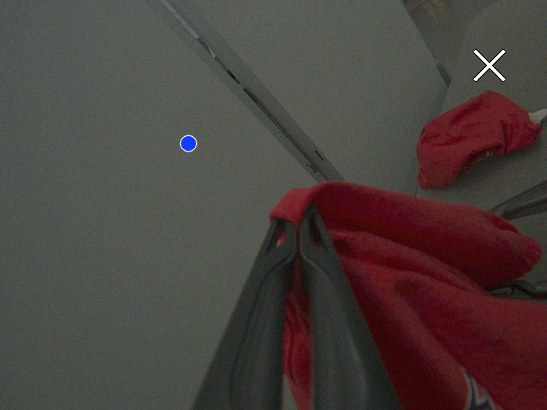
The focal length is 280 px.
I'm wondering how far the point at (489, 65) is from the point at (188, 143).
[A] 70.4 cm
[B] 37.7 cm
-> [A]
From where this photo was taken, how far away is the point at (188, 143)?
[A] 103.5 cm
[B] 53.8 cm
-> [B]
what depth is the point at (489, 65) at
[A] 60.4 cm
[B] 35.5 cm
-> [A]
